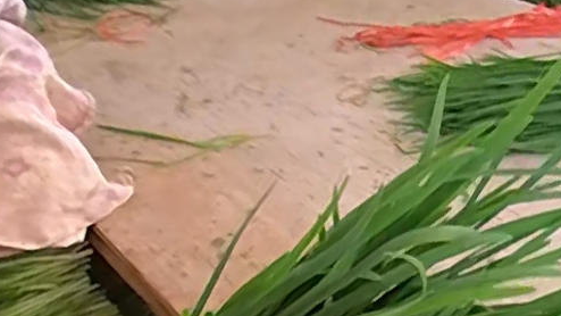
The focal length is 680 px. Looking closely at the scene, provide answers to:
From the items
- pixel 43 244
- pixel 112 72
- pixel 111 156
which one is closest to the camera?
pixel 43 244

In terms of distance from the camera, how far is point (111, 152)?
2.763 feet

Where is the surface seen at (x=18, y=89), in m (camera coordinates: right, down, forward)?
(-0.267, -0.070, 0.706)

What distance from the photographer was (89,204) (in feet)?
2.291

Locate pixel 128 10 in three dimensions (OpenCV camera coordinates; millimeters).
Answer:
(-274, -266, 1248)

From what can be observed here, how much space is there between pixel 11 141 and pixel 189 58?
17.15 inches

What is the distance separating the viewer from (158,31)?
1.172m

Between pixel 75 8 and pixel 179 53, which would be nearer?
pixel 179 53

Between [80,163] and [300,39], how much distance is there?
1.720 ft

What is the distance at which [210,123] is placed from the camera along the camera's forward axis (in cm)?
89.5

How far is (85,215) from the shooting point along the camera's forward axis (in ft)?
2.287

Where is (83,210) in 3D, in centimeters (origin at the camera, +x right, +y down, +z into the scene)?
(-19.8, 5.3, 69.6)

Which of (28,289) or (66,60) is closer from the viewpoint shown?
(28,289)

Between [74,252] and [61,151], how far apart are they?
0.113 m

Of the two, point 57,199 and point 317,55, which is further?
point 317,55

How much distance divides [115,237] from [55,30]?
59.7cm

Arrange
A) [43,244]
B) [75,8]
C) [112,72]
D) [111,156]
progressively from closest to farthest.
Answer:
[43,244] → [111,156] → [112,72] → [75,8]

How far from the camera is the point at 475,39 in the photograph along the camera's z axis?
109.7cm

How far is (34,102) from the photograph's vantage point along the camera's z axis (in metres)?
0.698

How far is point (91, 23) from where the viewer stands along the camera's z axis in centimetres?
120.4

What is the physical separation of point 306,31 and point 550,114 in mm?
471

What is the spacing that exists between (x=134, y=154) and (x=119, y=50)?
1.082 feet

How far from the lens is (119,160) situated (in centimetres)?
82.3
